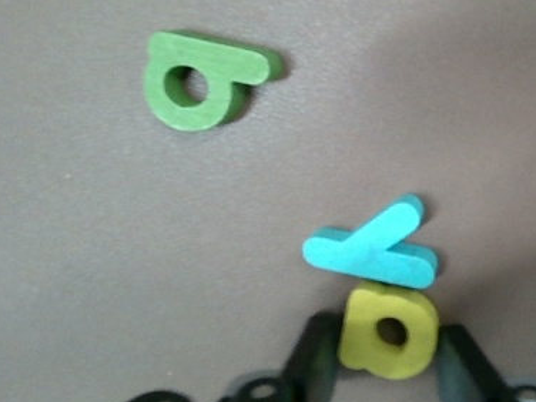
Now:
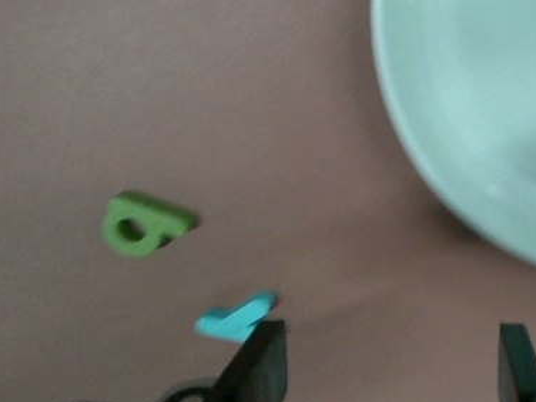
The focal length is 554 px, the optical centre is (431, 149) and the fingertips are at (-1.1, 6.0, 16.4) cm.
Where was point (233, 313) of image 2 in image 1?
[360, 230]
